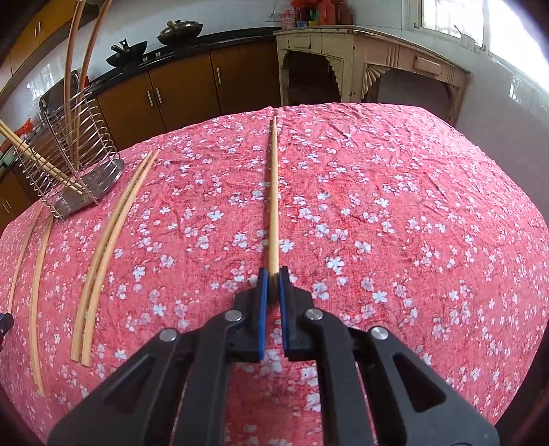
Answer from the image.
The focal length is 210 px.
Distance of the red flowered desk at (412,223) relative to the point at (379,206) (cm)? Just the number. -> 3.2
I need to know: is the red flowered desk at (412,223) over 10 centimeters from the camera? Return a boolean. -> True
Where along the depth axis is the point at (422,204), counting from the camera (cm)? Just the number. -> 16.1
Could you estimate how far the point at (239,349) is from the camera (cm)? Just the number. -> 6.5
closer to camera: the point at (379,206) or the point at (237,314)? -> point at (237,314)
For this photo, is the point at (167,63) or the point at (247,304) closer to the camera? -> point at (247,304)
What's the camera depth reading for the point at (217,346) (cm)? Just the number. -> 6.1
